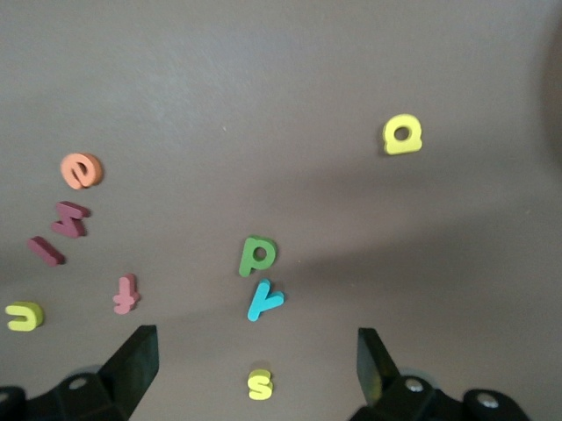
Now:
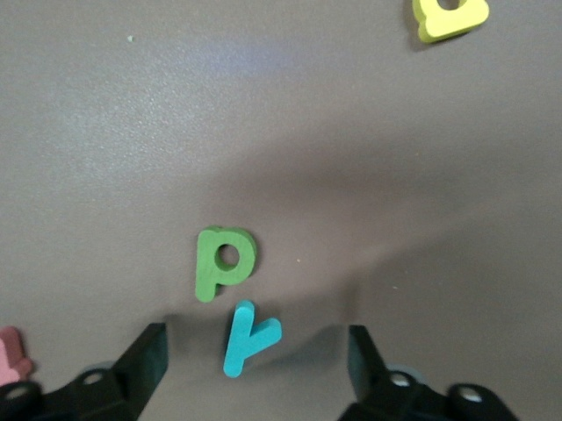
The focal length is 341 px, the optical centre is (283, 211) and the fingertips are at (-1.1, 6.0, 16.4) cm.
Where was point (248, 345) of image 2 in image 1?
[263, 304]
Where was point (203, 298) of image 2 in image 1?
[243, 274]
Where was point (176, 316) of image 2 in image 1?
[225, 282]
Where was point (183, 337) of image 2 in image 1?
[227, 294]
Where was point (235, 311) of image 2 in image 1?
[259, 284]
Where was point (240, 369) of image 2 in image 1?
[256, 317]
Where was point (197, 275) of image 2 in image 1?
[241, 261]
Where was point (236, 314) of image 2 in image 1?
[259, 286]
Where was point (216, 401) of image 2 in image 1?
[240, 333]
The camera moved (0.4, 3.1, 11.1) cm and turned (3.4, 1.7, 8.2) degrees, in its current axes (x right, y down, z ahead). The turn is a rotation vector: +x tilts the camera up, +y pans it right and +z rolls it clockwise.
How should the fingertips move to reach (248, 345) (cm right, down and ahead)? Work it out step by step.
In image 1: (263, 304)
Lens distortion: small
With the camera's turn undone = (263, 304) rotated by (-3.4, -1.7, -8.2) degrees = (268, 329)
Parallax in x = 268 - 248 = 20 px
Pixels from centre = 268 - 283 = -15 px
Depth = (focal length * move right - pixels from centre * move ahead) / parallax = (341 * 0.4 - (-15) * 11.1) / 20 = (136.4 - (-166.5)) / 20 = 302.9 / 20 = 15.1 cm
Right of the camera = (x - centre x) * depth / focal length = (248 - 283) * 15.1 / 341 = -1.5 cm
Down from the camera = (y - centre y) * depth / focal length = (345 - 211) * 15.1 / 341 = 5.9 cm
Offset = (right, down, depth) - fingertips = (-1.5, 5.9, 15.1) - (-1.1, 6.0, 16.4) = (-0.4, -0.1, -1.3) cm
Between the fingers? yes
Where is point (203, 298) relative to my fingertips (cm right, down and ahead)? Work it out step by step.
In image 1: (243, 274)
Lens distortion: small
With the camera's turn undone = (243, 274) rotated by (-3.4, -1.7, -8.2) degrees = (243, 301)
Parallax in x = 243 - 203 = 40 px
Pixels from centre = 243 - 283 = -40 px
Depth = (focal length * move right - pixels from centre * move ahead) / parallax = (341 * 0.4 - (-40) * 11.1) / 40 = (136.4 - (-444)) / 40 = 580.4 / 40 = 14.5 cm
Right of the camera = (x - centre x) * depth / focal length = (203 - 283) * 14.5 / 341 = -3.4 cm
Down from the camera = (y - centre y) * depth / focal length = (298 - 211) * 14.5 / 341 = 3.7 cm
Offset = (right, down, depth) - fingertips = (-3.4, 3.7, 14.5) - (-1.1, 6.0, 16.4) = (-2.3, -2.3, -1.9) cm
Between the fingers? no
